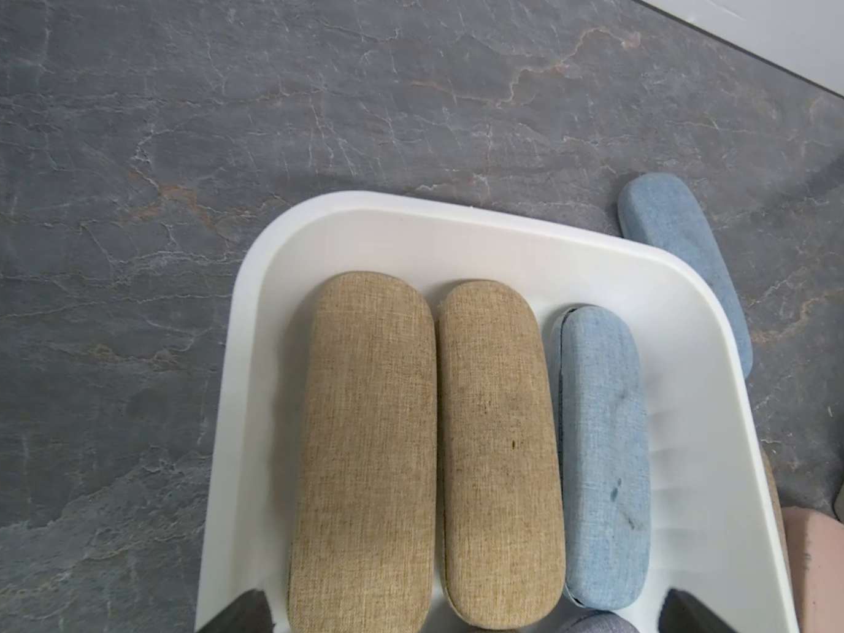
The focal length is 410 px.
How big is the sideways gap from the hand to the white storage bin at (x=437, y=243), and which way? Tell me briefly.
Probably 1.5 cm to the left.

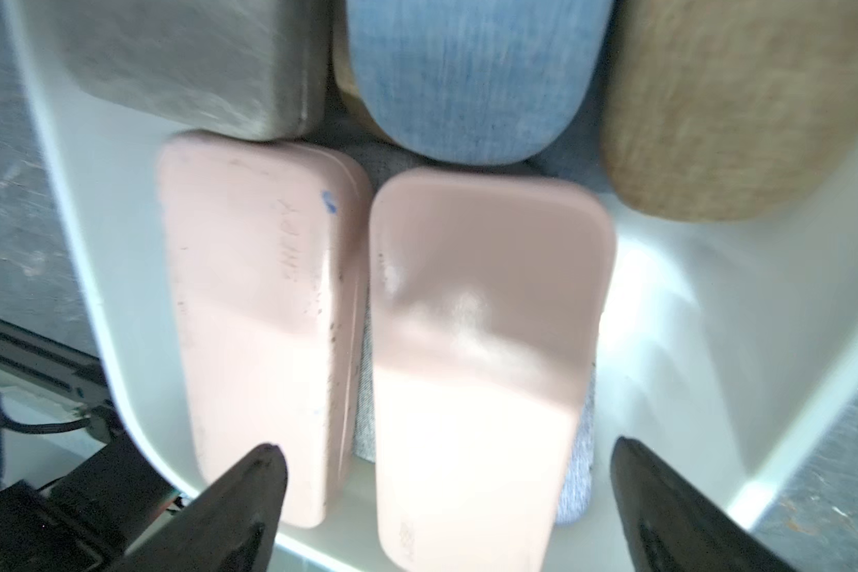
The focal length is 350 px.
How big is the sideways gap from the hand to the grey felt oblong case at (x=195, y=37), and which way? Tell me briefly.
Probably 6.8 cm to the left.

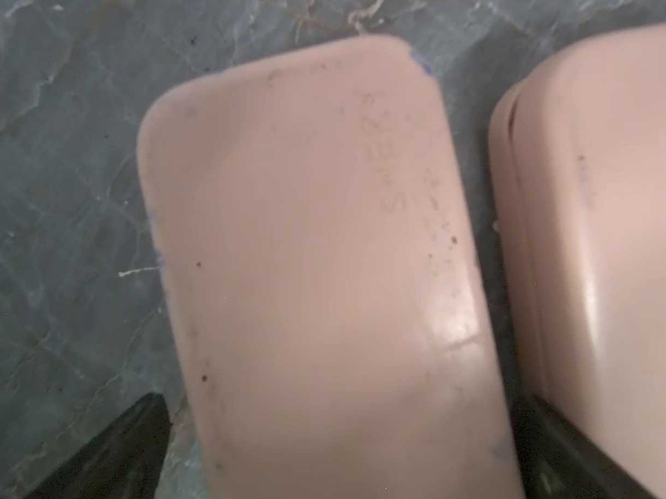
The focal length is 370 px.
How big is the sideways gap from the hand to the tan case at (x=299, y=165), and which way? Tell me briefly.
Probably 0.9 cm to the left.

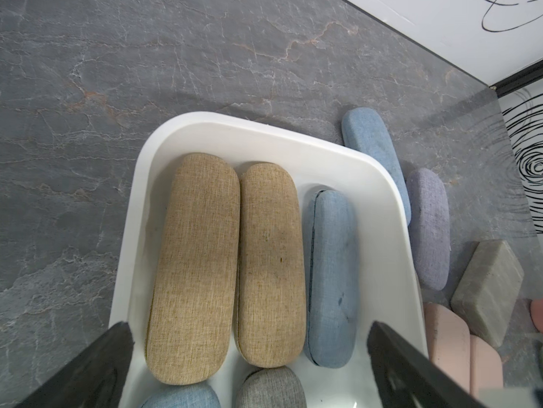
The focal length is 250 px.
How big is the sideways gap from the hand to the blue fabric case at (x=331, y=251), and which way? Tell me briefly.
Probably 7.7 cm to the right.

